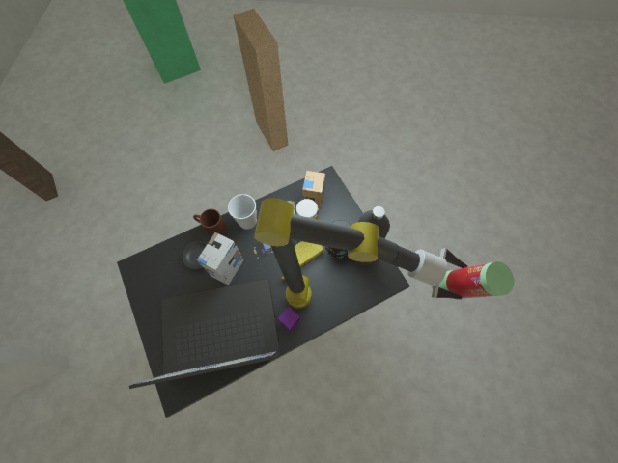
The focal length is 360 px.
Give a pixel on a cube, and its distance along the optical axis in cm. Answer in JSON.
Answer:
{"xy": [289, 318], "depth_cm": 107.5}

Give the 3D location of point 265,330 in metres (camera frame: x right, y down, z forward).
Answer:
(-0.135, 0.304, 1.097)

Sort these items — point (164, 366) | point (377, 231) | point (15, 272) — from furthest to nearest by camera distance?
point (15, 272) > point (164, 366) > point (377, 231)

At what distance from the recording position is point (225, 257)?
1.042 metres

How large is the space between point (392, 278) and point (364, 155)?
1.480 metres

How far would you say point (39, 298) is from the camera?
2104 mm

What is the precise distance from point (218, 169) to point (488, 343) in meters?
1.979

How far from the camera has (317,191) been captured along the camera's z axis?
1.165m

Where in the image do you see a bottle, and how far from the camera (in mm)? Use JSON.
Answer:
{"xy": [479, 281], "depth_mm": 711}

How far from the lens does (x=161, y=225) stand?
89.98 inches

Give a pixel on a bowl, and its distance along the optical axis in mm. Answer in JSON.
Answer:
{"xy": [193, 254], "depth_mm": 1209}

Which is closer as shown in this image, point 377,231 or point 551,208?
point 377,231

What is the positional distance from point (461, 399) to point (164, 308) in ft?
5.185

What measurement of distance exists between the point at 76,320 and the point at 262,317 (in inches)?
60.30

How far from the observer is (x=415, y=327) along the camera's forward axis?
2.010 metres

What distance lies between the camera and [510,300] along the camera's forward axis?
2.064 metres

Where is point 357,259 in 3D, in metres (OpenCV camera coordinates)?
(0.105, 0.061, 0.767)

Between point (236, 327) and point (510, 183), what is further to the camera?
point (510, 183)

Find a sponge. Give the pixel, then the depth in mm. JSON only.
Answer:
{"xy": [307, 252], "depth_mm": 1176}

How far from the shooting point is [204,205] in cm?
233.8

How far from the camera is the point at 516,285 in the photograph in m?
2.100
